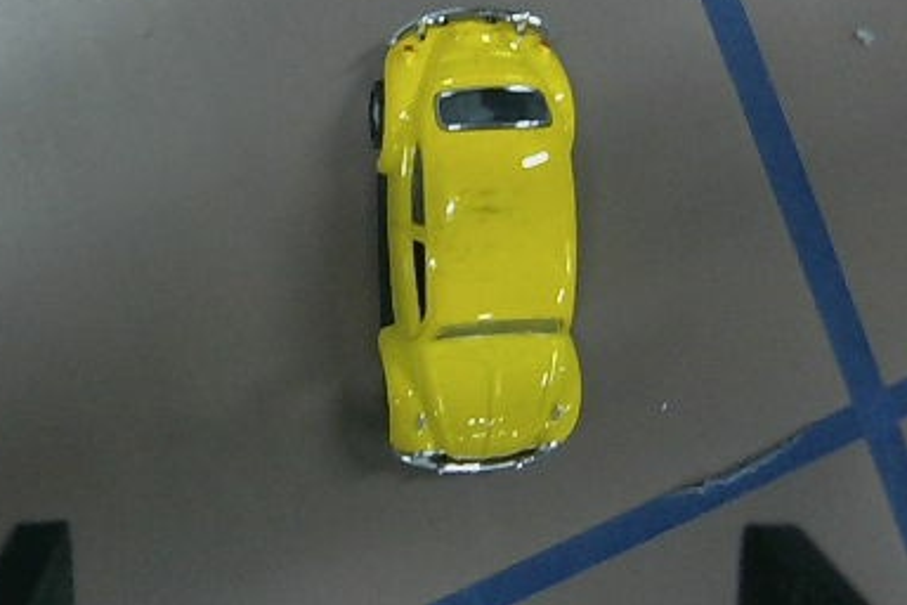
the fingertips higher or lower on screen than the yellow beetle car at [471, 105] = lower
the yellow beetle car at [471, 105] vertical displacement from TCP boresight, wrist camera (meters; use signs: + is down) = -0.060
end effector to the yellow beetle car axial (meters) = 0.087
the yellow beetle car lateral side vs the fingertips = right
